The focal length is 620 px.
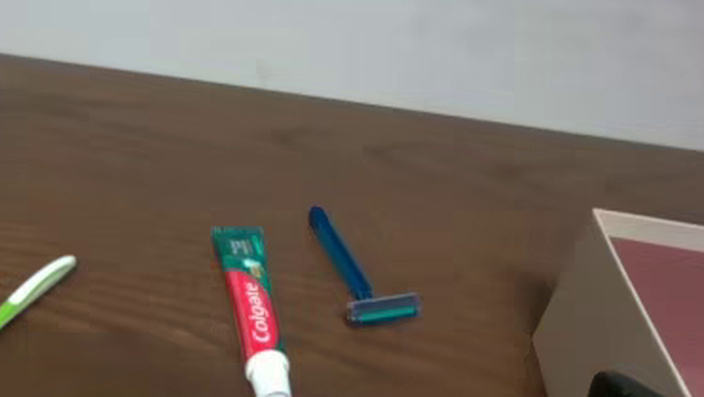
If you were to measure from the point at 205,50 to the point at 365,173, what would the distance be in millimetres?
216

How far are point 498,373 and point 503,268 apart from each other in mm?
99

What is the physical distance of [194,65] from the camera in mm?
601

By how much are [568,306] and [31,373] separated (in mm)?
270

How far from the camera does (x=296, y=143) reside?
0.53 metres

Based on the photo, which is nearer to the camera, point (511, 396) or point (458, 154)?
point (511, 396)

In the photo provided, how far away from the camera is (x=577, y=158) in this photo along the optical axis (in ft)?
1.96

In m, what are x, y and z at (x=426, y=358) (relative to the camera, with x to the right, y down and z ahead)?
(0.039, 0.087, 0.345)

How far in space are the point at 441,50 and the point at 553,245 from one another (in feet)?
0.74

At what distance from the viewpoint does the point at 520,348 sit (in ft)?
1.20

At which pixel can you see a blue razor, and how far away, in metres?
(352,268), 0.384 metres

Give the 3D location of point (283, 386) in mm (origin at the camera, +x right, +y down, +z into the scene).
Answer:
(-33, 89, 291)

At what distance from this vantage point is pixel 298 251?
0.41 metres

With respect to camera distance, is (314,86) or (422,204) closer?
(422,204)

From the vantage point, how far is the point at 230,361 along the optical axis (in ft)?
1.04

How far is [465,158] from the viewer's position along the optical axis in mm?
560

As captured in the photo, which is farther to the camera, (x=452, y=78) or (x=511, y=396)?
(x=452, y=78)

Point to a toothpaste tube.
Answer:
[255, 320]

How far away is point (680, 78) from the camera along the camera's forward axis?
2.013 ft
